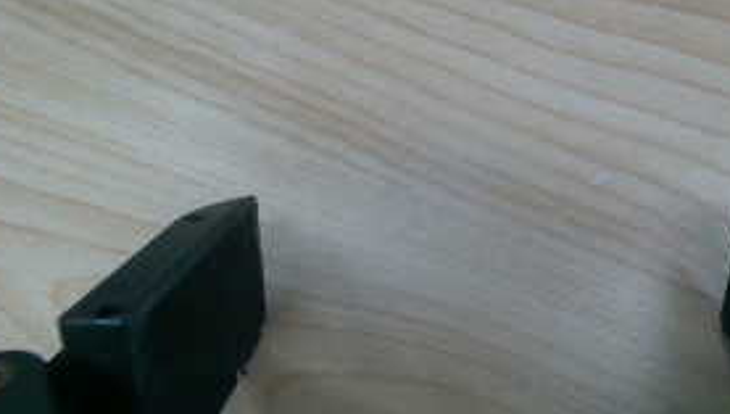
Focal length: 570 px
The picture puts the surface at (140, 167) at a depth of 12.3 centimeters.
Of the surface at (67, 225) and the surface at (436, 373), the shallower in depth is the surface at (436, 373).
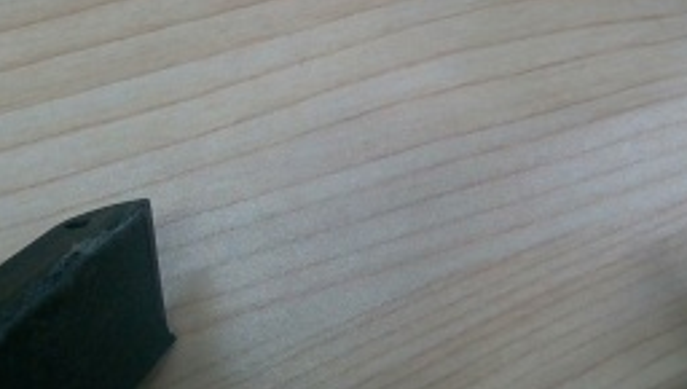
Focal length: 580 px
The picture puts the surface at (395, 122) at a depth of 11.3 centimeters.
Of the surface at (371, 277) and the surface at (124, 315), the shallower in depth is the surface at (124, 315).
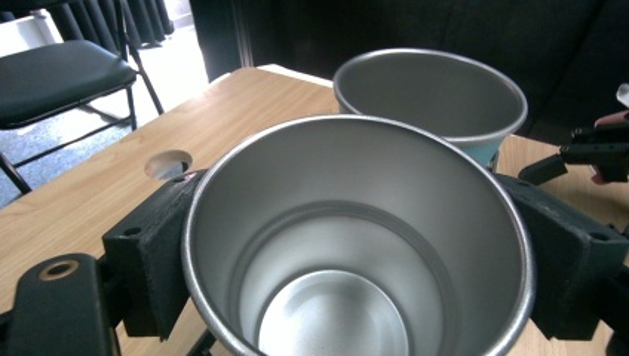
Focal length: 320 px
The picture puts the surface at (456, 138) at a depth of 11.4 centimeters.
Of the surface at (58, 202) and the surface at (279, 312), the shallower in depth is the surface at (279, 312).
